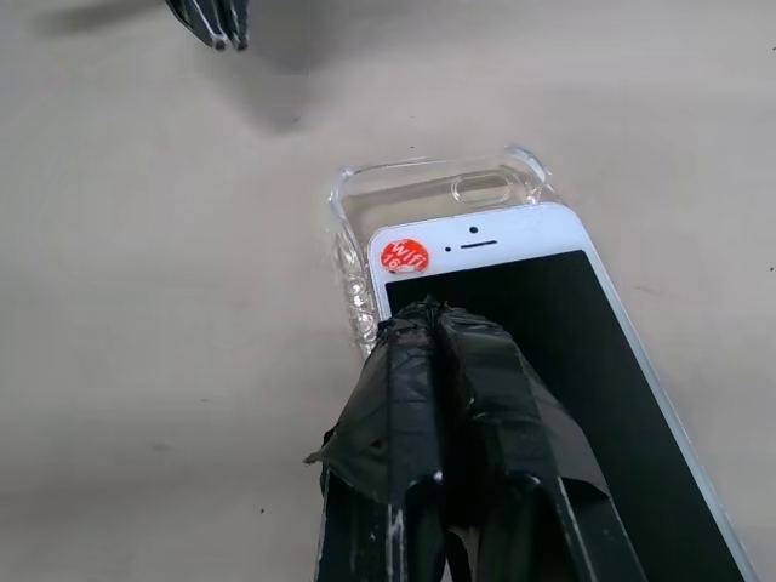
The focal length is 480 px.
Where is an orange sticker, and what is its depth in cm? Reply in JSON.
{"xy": [405, 255], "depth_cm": 10.5}
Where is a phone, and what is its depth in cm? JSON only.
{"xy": [521, 266], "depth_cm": 10.8}
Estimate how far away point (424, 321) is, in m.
0.094
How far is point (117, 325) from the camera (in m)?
0.101
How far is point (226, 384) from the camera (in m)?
0.096
